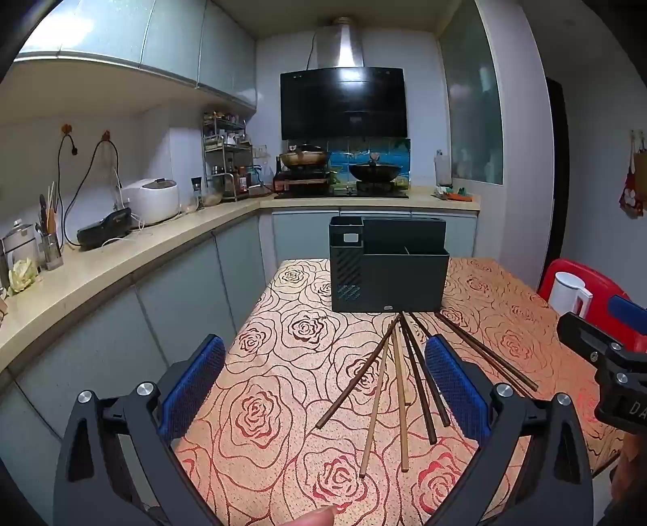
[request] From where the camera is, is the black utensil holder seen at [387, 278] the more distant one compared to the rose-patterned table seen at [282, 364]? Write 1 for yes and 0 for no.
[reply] 1
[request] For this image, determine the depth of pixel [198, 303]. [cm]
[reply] 79.9 cm
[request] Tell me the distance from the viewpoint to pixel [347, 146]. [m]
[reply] 1.600 m
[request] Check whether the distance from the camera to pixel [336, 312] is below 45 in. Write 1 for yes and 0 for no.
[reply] 1
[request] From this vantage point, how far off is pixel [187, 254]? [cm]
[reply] 73.7 cm
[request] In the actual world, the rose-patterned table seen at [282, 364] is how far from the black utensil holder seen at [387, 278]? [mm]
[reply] 222 mm
